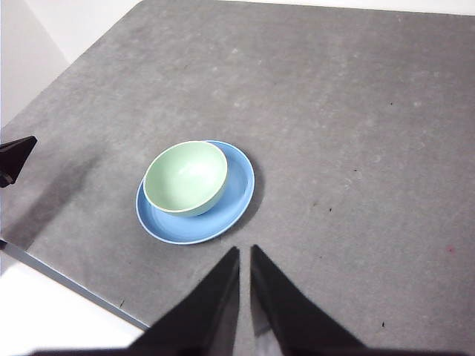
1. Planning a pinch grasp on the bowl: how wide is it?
0.131 m
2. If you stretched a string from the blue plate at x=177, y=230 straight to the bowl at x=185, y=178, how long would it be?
0.092 m
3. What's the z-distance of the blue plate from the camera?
0.527 m
